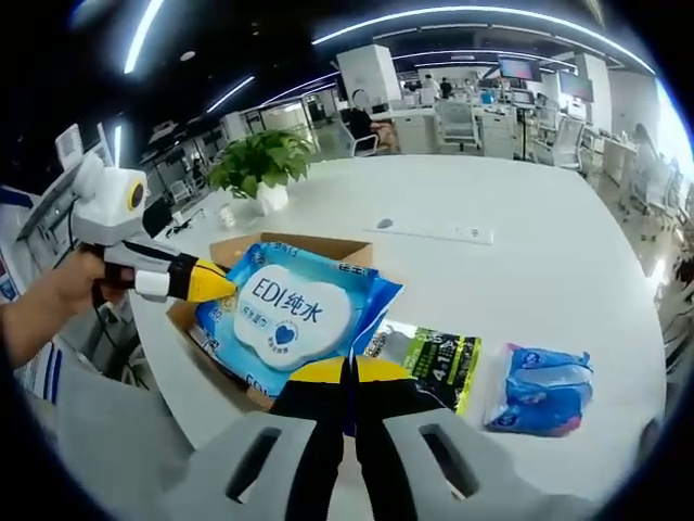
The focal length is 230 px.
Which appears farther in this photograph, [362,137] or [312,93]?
[312,93]

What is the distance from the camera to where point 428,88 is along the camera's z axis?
4.089 metres

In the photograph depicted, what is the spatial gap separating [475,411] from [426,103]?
224.31 inches

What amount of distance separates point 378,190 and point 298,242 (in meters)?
0.347

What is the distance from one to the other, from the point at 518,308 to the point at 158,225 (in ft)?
9.638

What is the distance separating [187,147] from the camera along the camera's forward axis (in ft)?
15.439

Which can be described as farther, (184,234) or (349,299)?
(184,234)

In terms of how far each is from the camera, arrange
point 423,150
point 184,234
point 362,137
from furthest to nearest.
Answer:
point 423,150 > point 362,137 > point 184,234

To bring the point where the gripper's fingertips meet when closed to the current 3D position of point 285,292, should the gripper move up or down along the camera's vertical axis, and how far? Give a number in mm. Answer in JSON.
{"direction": "up", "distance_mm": 28}

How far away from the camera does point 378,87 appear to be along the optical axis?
421.4cm

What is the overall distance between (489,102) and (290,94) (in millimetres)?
4901

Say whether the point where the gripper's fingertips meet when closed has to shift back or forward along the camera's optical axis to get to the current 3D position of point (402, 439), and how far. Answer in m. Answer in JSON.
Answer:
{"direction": "back", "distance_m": 0.079}

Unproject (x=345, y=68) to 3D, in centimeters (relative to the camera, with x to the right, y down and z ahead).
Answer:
(-5.7, -455.1, 416.6)

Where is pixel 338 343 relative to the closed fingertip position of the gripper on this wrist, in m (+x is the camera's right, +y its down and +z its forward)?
(-0.017, -0.003, 0.002)

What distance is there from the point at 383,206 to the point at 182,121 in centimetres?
690.5

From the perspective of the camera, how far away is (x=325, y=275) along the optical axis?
16.4 centimetres

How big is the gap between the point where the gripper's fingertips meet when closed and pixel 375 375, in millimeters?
38

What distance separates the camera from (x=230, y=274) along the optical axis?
0.202 m

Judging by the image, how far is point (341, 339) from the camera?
13.1cm

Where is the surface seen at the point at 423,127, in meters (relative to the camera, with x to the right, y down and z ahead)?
(1.001, -1.708, 2.563)

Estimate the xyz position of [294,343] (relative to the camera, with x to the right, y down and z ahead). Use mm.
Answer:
(-34, 56, 137)

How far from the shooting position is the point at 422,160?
864 mm

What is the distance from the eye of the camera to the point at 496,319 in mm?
271

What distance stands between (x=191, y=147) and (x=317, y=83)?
3.884 metres

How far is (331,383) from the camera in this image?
8.4 cm

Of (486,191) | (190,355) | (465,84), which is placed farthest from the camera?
(465,84)

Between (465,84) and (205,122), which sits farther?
(205,122)
